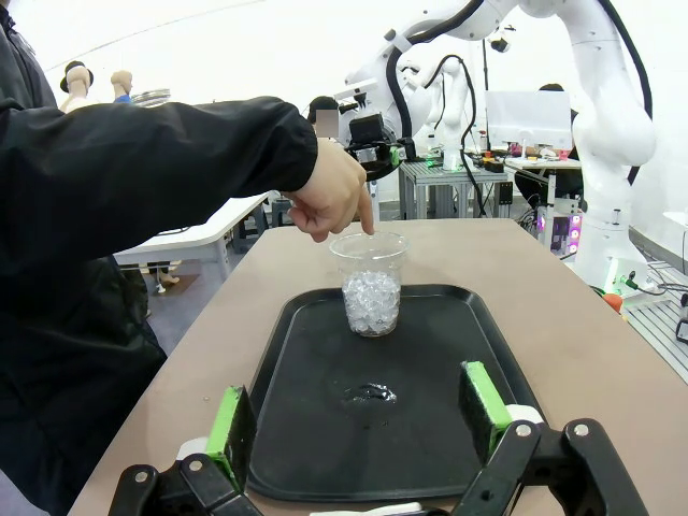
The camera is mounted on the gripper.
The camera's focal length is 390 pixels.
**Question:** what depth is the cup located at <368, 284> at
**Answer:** ~1.4 ft

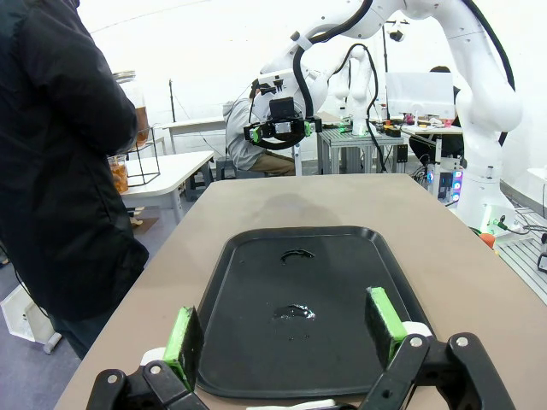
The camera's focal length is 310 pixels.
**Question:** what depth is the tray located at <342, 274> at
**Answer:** ~1.4 ft

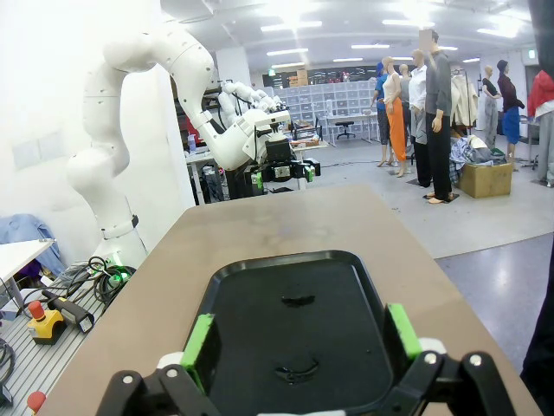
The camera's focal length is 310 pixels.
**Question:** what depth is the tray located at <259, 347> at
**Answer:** ~1.2 ft

